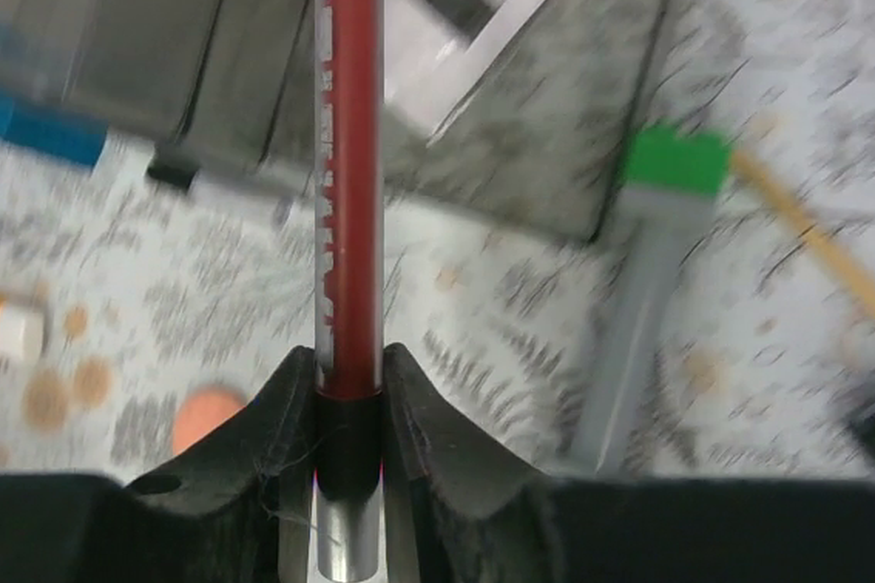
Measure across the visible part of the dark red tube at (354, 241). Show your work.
True size ≈ 1.1 cm
Edges: (320, 241), (380, 241)
Apparent size = 380 − 320 = 60 px
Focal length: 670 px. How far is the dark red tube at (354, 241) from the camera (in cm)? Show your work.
Depth = focal length × true size / apparent size = 670 × 1.1 / 60 = 12.3 cm
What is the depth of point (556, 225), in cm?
28.1
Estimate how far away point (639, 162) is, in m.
0.24
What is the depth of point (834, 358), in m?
0.23
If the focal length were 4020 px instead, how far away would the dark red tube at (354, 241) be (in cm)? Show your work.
Depth = focal length × true size / apparent size = 4020 × 1.1 / 60 = 73.7 cm
